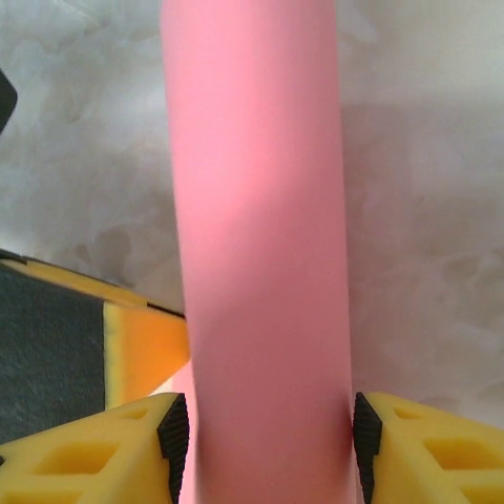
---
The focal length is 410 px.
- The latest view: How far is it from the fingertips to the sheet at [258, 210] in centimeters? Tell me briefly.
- My estimate: 4.6 cm.
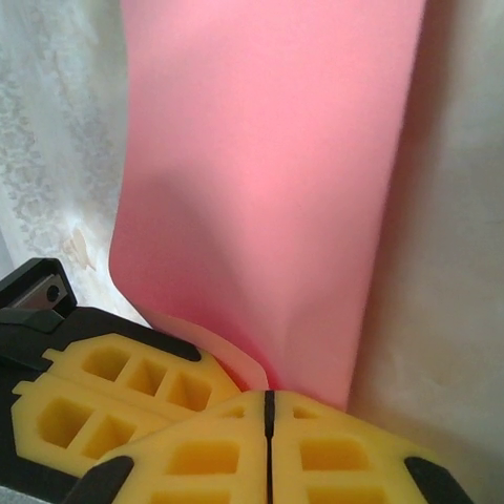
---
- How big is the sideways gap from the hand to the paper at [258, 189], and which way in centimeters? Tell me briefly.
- It comes to 0.3 cm to the left.
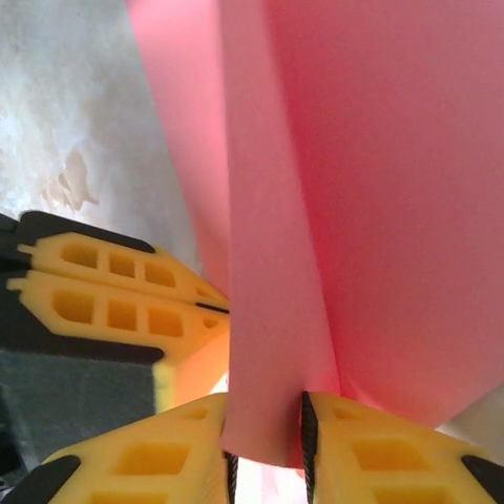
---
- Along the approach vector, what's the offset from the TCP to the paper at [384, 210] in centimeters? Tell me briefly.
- It's 1.1 cm.
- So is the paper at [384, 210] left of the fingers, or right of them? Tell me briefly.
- Right, that's it.
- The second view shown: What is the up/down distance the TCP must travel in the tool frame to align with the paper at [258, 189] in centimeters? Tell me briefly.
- Should be 4.6 cm up.
